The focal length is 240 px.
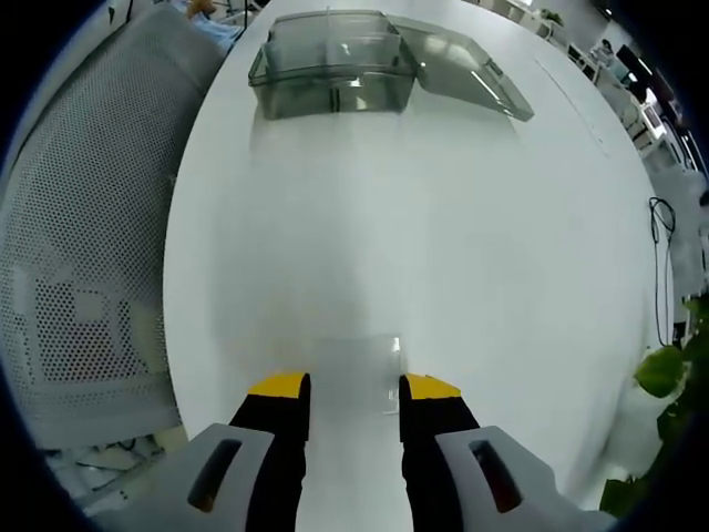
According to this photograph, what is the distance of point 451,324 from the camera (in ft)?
0.415

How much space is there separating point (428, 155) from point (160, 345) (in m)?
0.235

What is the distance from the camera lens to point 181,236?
0.427ft

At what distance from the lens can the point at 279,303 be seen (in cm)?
12.6

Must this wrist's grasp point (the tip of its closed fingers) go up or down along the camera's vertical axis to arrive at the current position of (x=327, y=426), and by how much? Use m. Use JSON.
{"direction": "down", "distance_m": 0.028}

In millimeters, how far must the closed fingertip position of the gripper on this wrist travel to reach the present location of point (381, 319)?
37

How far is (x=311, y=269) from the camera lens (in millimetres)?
129

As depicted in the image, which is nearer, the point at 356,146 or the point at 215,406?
the point at 215,406

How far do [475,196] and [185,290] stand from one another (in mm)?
206

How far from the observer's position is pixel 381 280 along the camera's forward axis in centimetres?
13.0

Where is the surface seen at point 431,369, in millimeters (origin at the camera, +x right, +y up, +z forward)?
(44, -57, 122)

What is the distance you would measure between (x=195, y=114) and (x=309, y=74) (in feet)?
0.507

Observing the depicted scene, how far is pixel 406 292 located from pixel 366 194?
0.063 metres

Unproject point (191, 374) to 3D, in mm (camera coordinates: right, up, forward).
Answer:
(-108, -67, 115)

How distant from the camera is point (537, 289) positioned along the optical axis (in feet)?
0.433

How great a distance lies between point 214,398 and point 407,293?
5.43 inches

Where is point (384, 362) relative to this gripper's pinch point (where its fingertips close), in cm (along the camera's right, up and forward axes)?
(1.2, 1.1, -0.4)

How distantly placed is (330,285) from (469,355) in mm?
93

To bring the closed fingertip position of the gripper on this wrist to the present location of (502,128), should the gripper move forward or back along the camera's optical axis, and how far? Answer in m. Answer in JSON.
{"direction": "forward", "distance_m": 0.032}

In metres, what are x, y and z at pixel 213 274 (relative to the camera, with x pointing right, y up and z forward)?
(-0.088, -0.002, 0.127)

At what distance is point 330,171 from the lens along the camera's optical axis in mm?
141

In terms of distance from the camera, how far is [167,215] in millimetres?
137

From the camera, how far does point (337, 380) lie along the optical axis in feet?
0.391

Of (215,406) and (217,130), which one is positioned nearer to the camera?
(215,406)
